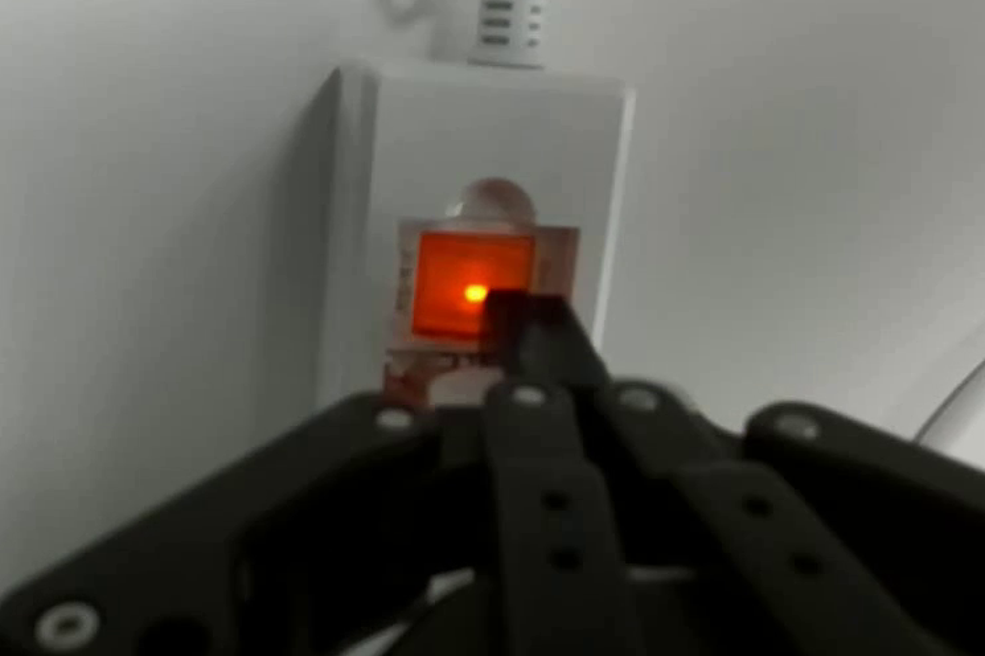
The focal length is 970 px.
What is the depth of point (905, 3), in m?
0.210
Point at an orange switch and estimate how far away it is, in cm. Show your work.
Position in the image: (471, 263)
Edges: (415, 282), (527, 289)
Span in pixels = sqrt((527 - 415)^2 + (289 - 282)^2) = 112 px
Actual span: about 2.0 cm
Depth = focal length * actual span / span in pixels = 970 * 2.0 / 112 = 17.3 cm
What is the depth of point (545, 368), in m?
0.139
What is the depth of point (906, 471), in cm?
11.1
